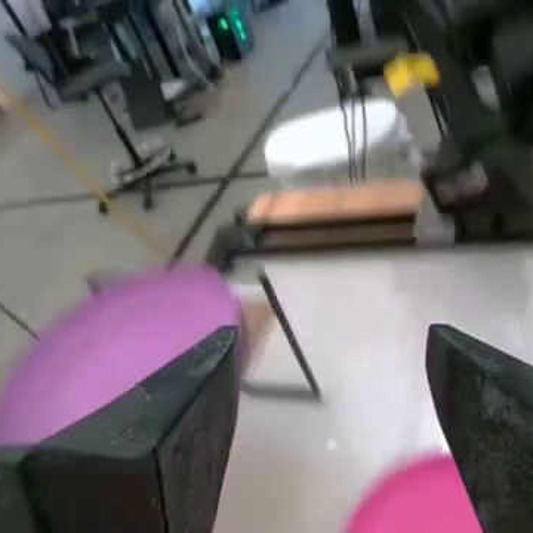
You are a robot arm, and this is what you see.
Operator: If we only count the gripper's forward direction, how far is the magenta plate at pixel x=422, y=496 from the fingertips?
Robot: 21.2 cm
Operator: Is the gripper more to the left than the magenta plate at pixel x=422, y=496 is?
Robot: yes
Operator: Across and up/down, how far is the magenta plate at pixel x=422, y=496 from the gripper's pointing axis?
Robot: right: 9.7 cm and down: 25.6 cm
